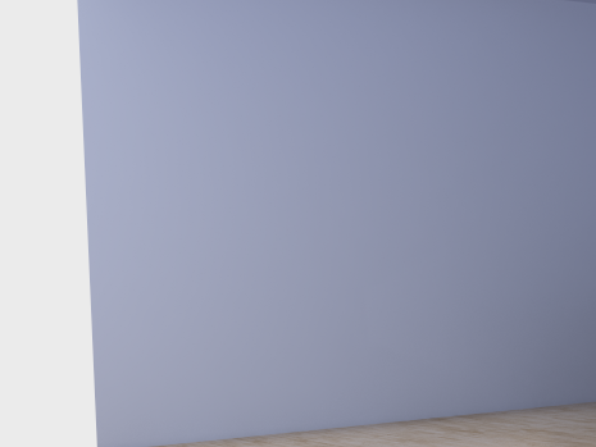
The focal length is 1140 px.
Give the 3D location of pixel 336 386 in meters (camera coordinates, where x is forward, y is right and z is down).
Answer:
(6.67, 0.23, 0.96)

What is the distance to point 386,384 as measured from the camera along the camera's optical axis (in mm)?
6824

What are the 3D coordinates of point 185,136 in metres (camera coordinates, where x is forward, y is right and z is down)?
(6.36, -0.63, -0.48)

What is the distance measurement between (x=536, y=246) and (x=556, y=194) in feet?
1.30

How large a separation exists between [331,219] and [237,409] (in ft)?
4.13

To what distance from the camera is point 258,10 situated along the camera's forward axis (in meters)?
6.64

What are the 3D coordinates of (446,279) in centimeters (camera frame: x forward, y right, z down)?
(709, 93, 35)

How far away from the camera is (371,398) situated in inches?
266

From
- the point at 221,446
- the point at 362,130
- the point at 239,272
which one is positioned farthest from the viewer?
the point at 362,130

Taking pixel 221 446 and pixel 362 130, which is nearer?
pixel 221 446

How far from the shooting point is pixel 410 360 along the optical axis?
22.7ft

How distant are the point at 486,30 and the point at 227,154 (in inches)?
80.3

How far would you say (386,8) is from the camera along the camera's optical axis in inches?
278

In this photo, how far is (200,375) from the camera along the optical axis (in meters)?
6.27

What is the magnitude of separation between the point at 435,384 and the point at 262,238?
57.8 inches

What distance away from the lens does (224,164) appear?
646 cm

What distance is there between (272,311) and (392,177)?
1.16m

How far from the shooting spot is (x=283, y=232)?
21.6 feet

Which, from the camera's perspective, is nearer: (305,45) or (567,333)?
(305,45)

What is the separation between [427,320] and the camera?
7.00 meters

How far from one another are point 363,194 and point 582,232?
1717 mm

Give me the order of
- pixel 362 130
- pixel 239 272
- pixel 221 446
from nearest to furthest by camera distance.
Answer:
pixel 221 446 < pixel 239 272 < pixel 362 130
